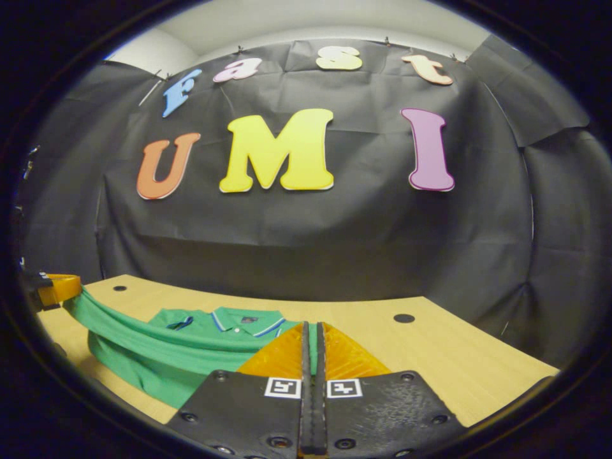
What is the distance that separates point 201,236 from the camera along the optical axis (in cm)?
56.9

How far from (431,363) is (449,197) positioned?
506 mm

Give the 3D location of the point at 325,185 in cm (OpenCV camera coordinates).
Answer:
(5.2, -13.4, 53.9)

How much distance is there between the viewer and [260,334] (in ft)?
1.170

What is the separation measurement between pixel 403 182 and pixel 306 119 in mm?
370

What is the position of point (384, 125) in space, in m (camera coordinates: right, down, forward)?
(0.238, -0.370, 0.526)

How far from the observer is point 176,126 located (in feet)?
2.025

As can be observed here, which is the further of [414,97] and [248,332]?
[414,97]

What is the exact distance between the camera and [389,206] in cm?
51.5

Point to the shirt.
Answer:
(162, 357)

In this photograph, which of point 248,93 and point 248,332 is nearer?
point 248,332

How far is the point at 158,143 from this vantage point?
2.011 ft

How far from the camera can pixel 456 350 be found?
24.6 cm

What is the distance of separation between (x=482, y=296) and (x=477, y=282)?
6.1cm

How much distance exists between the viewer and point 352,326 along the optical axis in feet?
1.336

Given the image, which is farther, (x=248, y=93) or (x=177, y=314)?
(x=248, y=93)

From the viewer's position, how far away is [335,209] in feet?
1.746

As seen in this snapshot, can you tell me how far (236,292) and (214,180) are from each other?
1.319 ft
